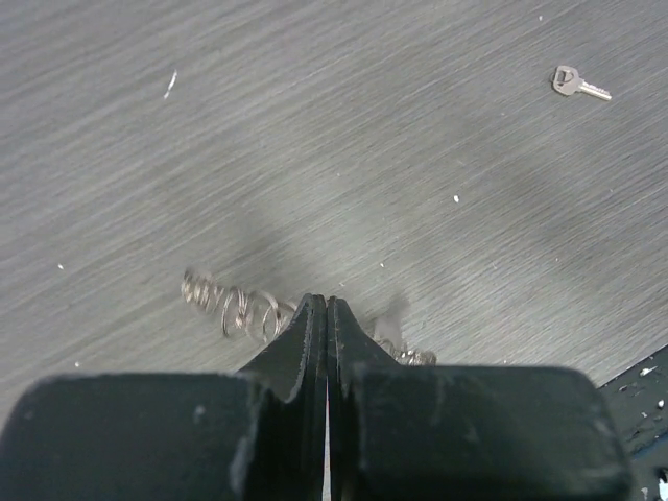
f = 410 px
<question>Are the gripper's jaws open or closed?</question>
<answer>Closed</answer>
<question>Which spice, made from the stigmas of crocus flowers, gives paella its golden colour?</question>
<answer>Saffron</answer>
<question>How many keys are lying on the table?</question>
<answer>There is one key on the table.</answer>
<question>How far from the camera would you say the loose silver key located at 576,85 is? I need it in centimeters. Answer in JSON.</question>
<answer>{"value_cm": 33.8}</answer>
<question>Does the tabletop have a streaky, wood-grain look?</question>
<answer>Yes, it does</answer>
